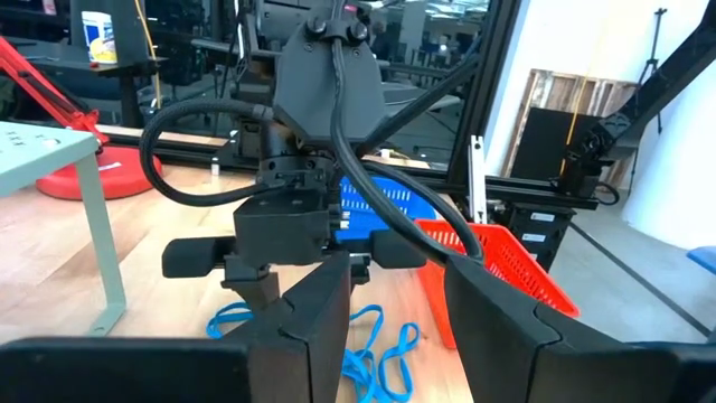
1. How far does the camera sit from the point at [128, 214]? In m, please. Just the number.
0.447
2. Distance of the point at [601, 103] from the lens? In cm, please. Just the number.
292.9
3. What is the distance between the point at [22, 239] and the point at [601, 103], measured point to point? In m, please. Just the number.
3.553
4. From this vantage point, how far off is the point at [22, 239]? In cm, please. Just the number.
37.7
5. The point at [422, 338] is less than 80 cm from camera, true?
yes
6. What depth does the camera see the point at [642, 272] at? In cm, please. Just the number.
224.5
